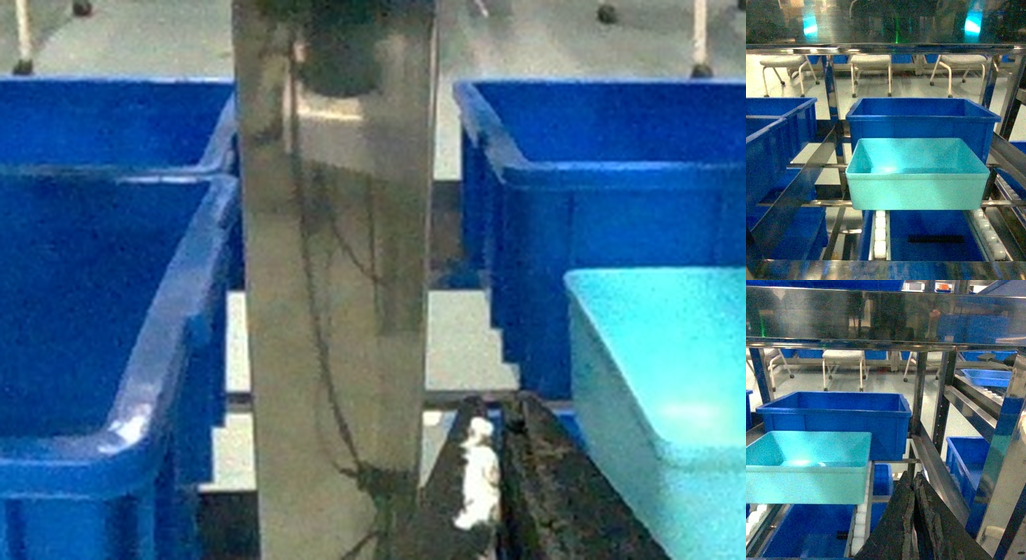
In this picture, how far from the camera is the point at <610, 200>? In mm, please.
720

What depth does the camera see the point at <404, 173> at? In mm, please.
205

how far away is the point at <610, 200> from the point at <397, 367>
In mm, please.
498

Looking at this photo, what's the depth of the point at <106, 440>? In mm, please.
359

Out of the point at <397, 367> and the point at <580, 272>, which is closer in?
point at <397, 367>

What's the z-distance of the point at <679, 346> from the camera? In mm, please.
733

